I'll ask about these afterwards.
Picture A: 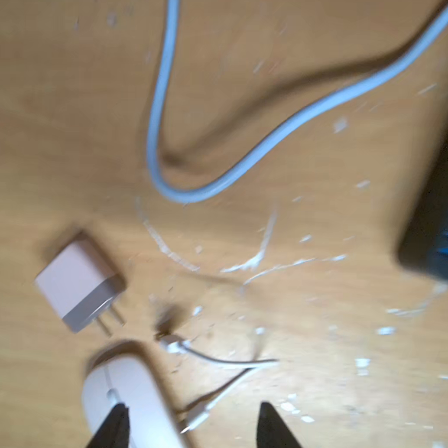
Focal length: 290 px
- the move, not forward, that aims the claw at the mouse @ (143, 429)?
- Left: 1.2 inches and down: 4.1 inches
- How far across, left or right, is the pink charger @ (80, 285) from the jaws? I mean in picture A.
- Left: 2.7 inches
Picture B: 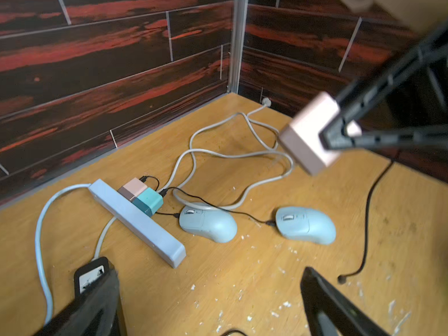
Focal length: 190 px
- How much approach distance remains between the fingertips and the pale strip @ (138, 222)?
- 7.4 inches
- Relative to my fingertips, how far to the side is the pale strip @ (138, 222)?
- Left: 4.4 inches
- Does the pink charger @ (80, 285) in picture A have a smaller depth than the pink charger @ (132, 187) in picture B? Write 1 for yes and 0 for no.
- 1
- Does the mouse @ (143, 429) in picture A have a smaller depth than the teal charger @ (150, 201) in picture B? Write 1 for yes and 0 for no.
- 1
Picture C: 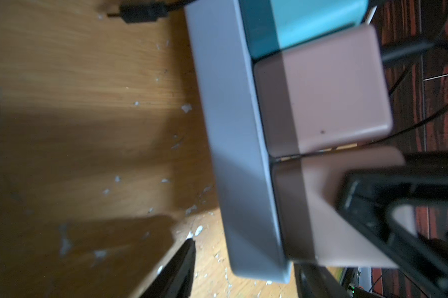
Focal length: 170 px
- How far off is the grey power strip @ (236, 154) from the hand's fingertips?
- 2.1 inches
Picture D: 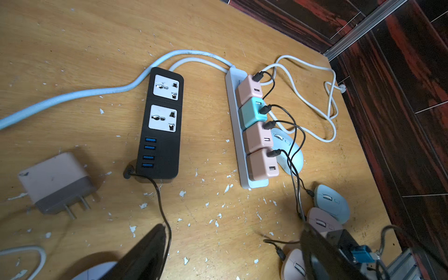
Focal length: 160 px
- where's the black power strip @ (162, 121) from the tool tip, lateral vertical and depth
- Left: 3.6 inches, up: 0.5 inches and forward: 5.6 inches
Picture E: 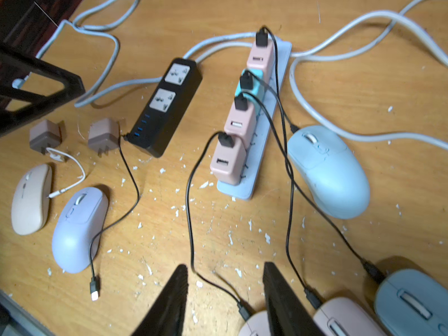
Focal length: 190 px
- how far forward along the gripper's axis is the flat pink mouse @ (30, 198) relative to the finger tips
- 7.2 inches
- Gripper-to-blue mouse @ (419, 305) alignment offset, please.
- Right: 6.4 inches and down: 3.2 inches
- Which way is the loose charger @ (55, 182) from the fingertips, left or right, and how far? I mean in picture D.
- Left: 6.7 inches
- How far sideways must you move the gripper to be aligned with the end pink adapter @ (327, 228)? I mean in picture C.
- Right: 1.3 inches
